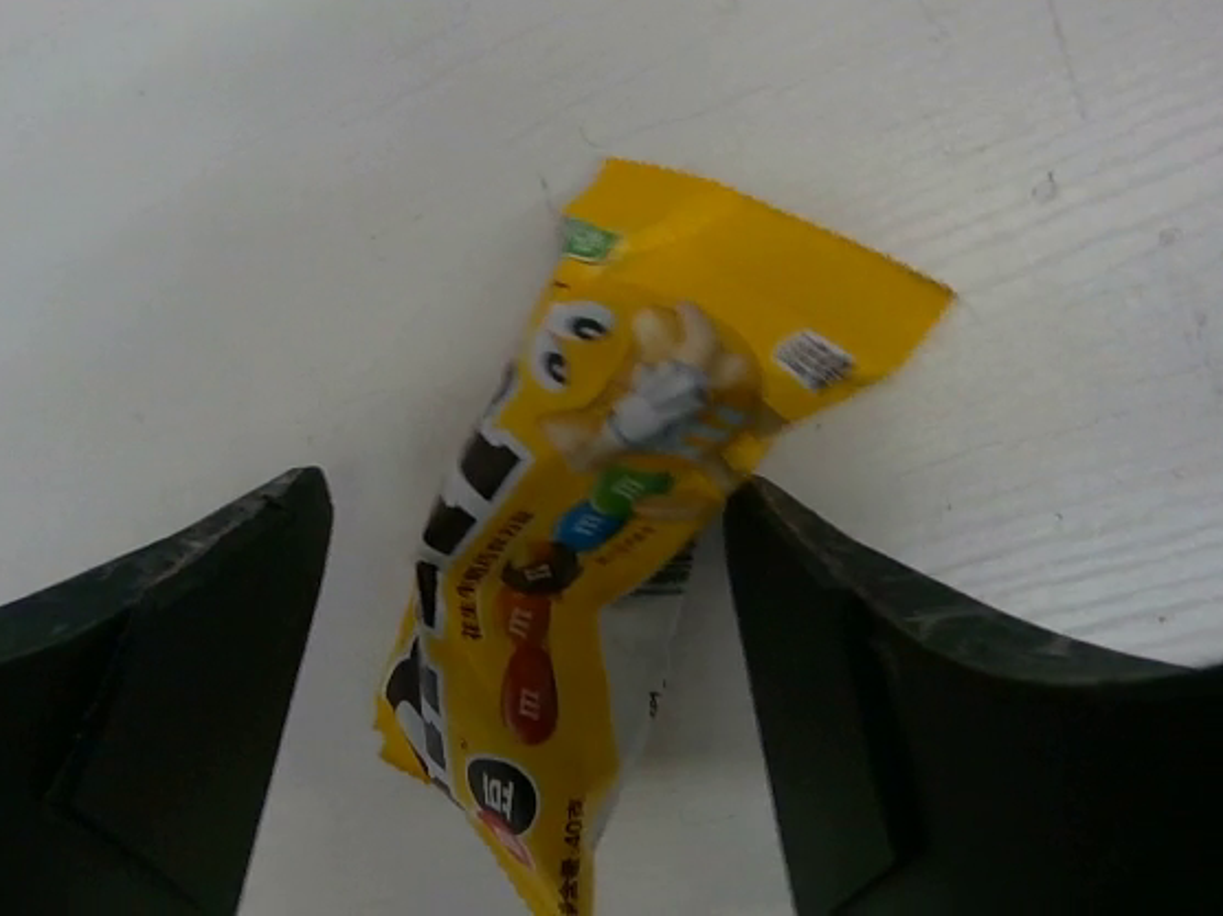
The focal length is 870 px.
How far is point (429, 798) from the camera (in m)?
0.176
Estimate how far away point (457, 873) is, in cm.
17.5
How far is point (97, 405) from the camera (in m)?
0.192
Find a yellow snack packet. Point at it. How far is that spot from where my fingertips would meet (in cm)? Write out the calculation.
Where the fingertips would meet: at (523, 494), depth ~ 14.9 cm
Yellow snack packet: at (699, 321), depth ~ 12.1 cm
Ahead = object depth - fingertip depth = 12.1 - 14.9 = -2.8 cm
Right of the fingertips ~ 2.6 cm
Down from the fingertips ~ -2.7 cm
Straight-line distance = sqrt(ahead**2 + right**2 + down**2) = sqrt((-2.8)**2 + 2.6**2 + (-2.7)**2) = 4.7 cm
